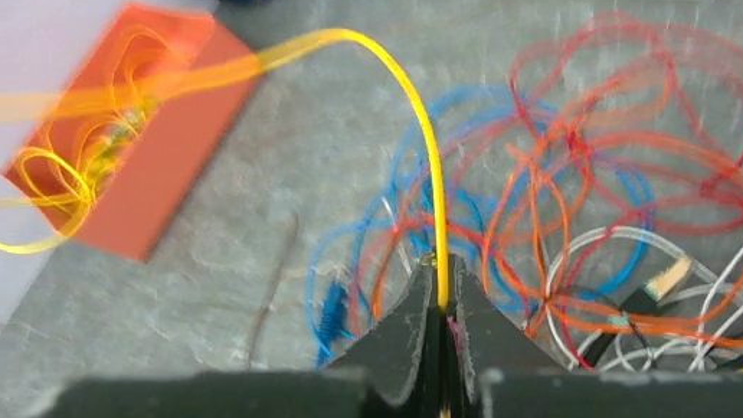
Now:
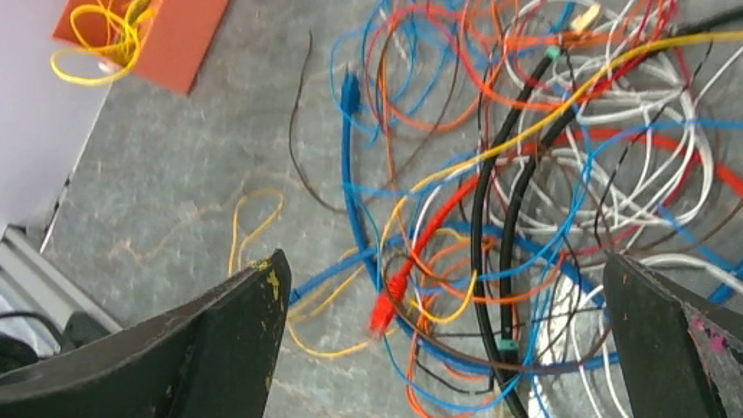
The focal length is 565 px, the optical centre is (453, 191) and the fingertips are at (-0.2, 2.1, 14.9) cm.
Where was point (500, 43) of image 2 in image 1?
[541, 284]
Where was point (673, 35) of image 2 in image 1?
out of view
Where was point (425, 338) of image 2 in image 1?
out of view
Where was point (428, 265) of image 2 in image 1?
out of view
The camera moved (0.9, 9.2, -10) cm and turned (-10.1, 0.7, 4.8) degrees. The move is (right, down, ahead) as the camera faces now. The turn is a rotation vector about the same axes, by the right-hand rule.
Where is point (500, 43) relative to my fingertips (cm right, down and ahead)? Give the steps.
In image 1: (541, 284)
Lens distortion: small
Corrected for the turn = (541, 284) rotated by (10.1, -0.7, -4.8) degrees = (536, 176)
Disparity in y = 176 − 43 = 133 px
Pixels from centre = 176 − 191 = -15 px
Depth = (focal length × move down − pixels from centre × move ahead) ÷ disparity = (565 × 9.2 − (-15) × (-10)) ÷ 133 = (5198 − 150) ÷ 133 = 5048 ÷ 133 = 38.0 cm
Right of the camera = (x − centre x) × depth ÷ focal length = (500 − 453) × 38.0 ÷ 565 = 3.2 cm
Down from the camera = (y − centre y) × depth ÷ focal length = (43 − 191) × 38.0 ÷ 565 = -10.0 cm
Offset = (right, down, depth) − fingertips = (3.2, -10.0, 38.0) − (-0.2, 2.1, 14.9) = (3.4, -12.1, 23.1) cm
Between the fingers? no
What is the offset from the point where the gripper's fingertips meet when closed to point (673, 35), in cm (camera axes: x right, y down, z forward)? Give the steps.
In image 1: out of view, so can't triangulate
Estimated depth ≈ 31.6 cm
Right of the camera = (x − centre x) × depth ÷ focal length = (673 − 453) × 31.6 ÷ 565 = 12.3 cm
Down from the camera = (y − centre y) × depth ÷ focal length = (35 − 191) × 31.6 ÷ 565 = -8.7 cm
Offset = (right, down, depth) − fingertips = (12.3, -8.7, 31.6) − (-0.2, 2.1, 14.9) = (12.5, -10.8, 16.7) cm
Between the fingers? no
